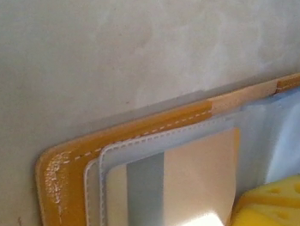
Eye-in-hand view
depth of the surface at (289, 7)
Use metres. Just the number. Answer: 0.134
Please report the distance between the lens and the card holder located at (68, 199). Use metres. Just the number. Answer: 0.074
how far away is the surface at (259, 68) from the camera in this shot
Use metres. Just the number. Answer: 0.129
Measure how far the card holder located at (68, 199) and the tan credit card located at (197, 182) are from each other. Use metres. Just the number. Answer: 0.046
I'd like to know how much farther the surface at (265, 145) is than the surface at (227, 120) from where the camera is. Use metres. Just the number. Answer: 0.022
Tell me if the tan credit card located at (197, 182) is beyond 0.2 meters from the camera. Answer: nope
